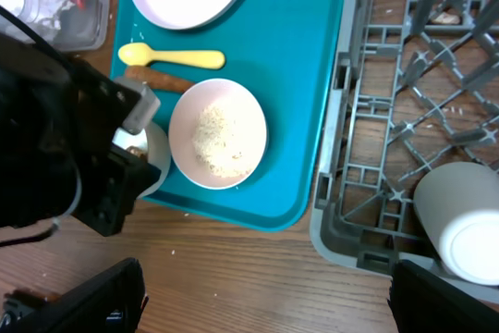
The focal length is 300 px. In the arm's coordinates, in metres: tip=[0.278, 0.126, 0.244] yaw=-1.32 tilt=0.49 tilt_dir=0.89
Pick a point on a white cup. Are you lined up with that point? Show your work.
White cup: pixel (477, 227)
Spot straight below the gripper: (327, 199)
Gap right in the picture ≈ 0.101 m
Gap up in the picture ≈ -0.008 m
Picture right, in the arm's axes = (cos(yaw), sin(yaw)) = (cos(-1.32), sin(-1.32)) = (0.248, -0.969)
Picture up, in the arm's axes = (-sin(yaw), cos(yaw)) = (0.969, 0.248)
Move = gap right * picture right + gap up * picture up = 0.101 * (0.248, -0.969) + (-0.008) * (0.969, 0.248) = (0.017, -0.100) m
Target = tip + move = (0.278, 0.126) + (0.017, -0.100) = (0.295, 0.026) m
Distance to move = sqrt(0.017^2 + (-0.100)^2) = 0.101 m
Lined up (within 0.02 m)? 0.101 >= 0.02, so no
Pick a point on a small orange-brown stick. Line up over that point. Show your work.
Small orange-brown stick: pixel (158, 82)
Spot straight below the gripper: (327, 199)
Gap right in the picture ≈ -0.221 m
Gap up in the picture ≈ 0.129 m
Picture right, in the arm's axes = (cos(yaw), sin(yaw)) = (cos(-1.32), sin(-1.32)) = (0.248, -0.969)
Picture up, in the arm's axes = (-sin(yaw), cos(yaw)) = (0.969, 0.248)
Move = gap right * picture right + gap up * picture up = -0.221 * (0.248, -0.969) + 0.129 * (0.969, 0.248) = (0.070, 0.246) m
Target = tip + move = (0.278, 0.126) + (0.070, 0.246) = (0.348, 0.372) m
Distance to move = sqrt(0.070^2 + 0.246^2) = 0.256 m
Lined up before the move (within 0.02 m)? 0.256 >= 0.02, so no
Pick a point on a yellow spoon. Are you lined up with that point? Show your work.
Yellow spoon: pixel (173, 56)
Spot straight below the gripper: (327, 199)
Gap right in the picture ≈ -0.206 m
Gap up in the picture ≈ 0.162 m
Picture right, in the arm's axes = (cos(yaw), sin(yaw)) = (cos(-1.32), sin(-1.32)) = (0.248, -0.969)
Picture up, in the arm's axes = (-sin(yaw), cos(yaw)) = (0.969, 0.248)
Move = gap right * picture right + gap up * picture up = -0.206 * (0.248, -0.969) + 0.162 * (0.969, 0.248) = (0.106, 0.240) m
Target = tip + move = (0.278, 0.126) + (0.106, 0.240) = (0.384, 0.366) m
Distance to move = sqrt(0.106^2 + 0.240^2) = 0.262 m
Lined up (within 0.02 m)? 0.262 >= 0.02, so no
